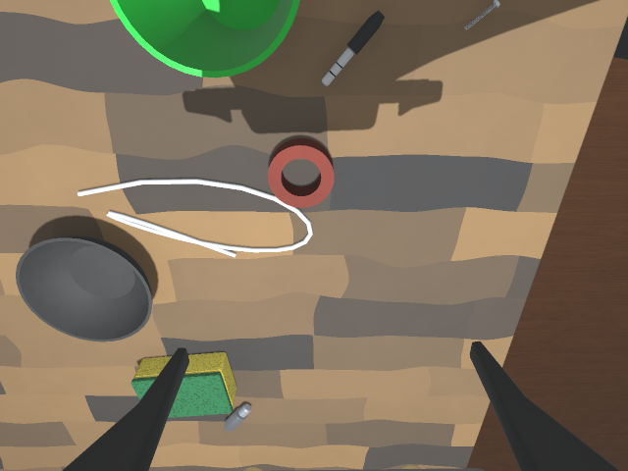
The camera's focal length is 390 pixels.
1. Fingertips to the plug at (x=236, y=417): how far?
About 38.9 centimeters.
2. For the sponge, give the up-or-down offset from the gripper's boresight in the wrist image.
Jog 23.6 centimeters down.
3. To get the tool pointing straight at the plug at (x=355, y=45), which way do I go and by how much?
2.2 centimeters right and 8.6 centimeters up in the gripper's frame.
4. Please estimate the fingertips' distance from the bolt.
I estimate 25.8 centimeters.
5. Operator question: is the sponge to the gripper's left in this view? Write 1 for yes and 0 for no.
1
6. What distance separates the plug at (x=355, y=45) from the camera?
It's roughly 27.2 centimeters from the lens.
